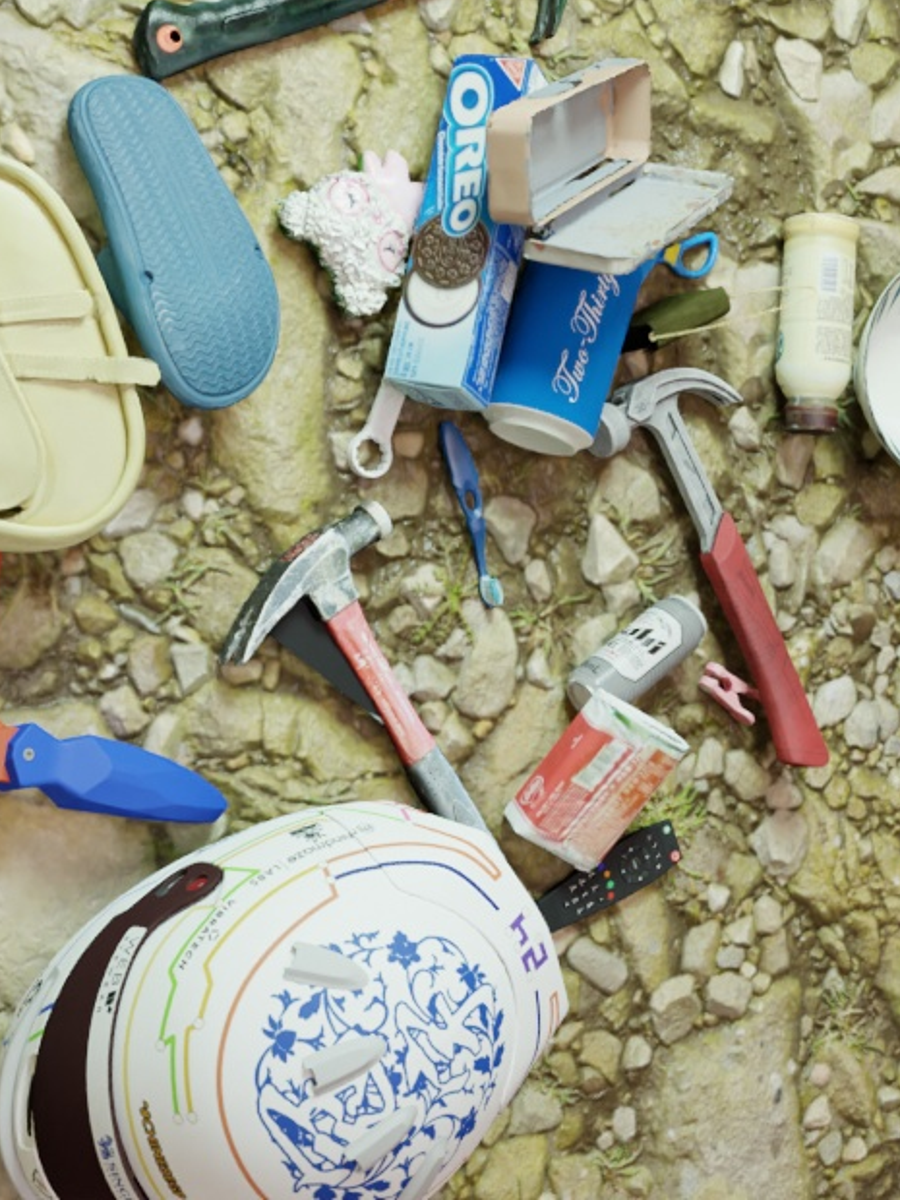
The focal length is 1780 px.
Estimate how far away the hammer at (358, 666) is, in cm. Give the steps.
Opposite edges: (373, 504), (488, 848)
Real size across the line of sight: about 23.8 cm
Size in the image = sqrt((488 - 373)^2 + (848 - 504)^2) = 363 px
Depth = focal length * real size / size in the image = 1780 * 23.8 / 363 = 116.7 cm
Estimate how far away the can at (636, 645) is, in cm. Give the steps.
Opposite edges: (573, 709), (694, 605)
Real size across the line of sight: about 11.2 cm
Size in the image = sqrt((694 - 573)^2 + (709 - 605)^2) = 160 px
Depth = focal length * real size / size in the image = 1780 * 11.2 / 160 = 124.6 cm
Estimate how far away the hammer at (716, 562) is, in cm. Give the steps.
Opposite edges: (681, 367), (781, 763)
Real size across the line of sight: about 29.7 cm
Size in the image = sqrt((781 - 681)^2 + (763 - 367)^2) = 408 px
Depth = focal length * real size / size in the image = 1780 * 29.7 / 408 = 129.6 cm
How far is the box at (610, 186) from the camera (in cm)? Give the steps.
Opposite edges: (488, 205), (651, 82)
Real size across the line of sight: about 13.4 cm
Size in the image = sqrt((651 - 488)^2 + (205 - 82)^2) = 204 px
Depth = focal length * real size / size in the image = 1780 * 13.4 / 204 = 116.9 cm
